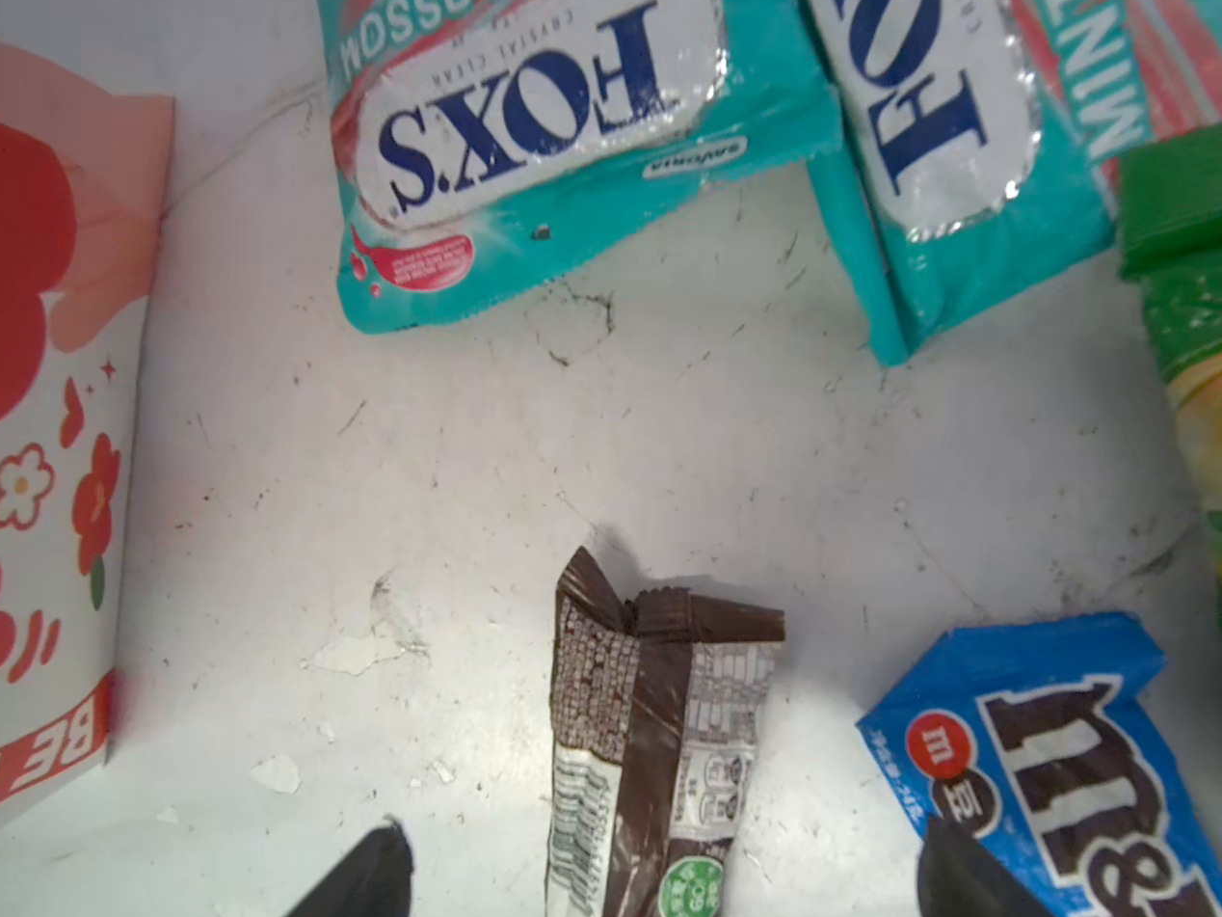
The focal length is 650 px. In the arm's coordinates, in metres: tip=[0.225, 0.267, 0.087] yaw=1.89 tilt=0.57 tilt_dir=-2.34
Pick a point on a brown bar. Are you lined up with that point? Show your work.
Brown bar: pixel (645, 804)
Spot straight below the gripper: (714, 735)
Gap right in the image ≈ -0.014 m
Gap up in the image ≈ -0.013 m
Image right, in the arm's axes = (cos(yaw), sin(yaw)) = (cos(1.89), sin(1.89)) = (-0.314, 0.949)
Image up, in the arm's axes = (-sin(yaw), cos(yaw)) = (-0.949, -0.314)
Move = gap right × image right + gap up × image up = -0.014 × (-0.314, 0.949) + (-0.013) × (-0.949, -0.314) = (0.017, -0.009) m
Target = tip + move = (0.225, 0.267) + (0.017, -0.009) = (0.242, 0.258) m
Distance to move = √(0.017² + (-0.009)²) = 0.019 m
Lined up (within 0.02 m)? 0.019 < 0.02, so yes
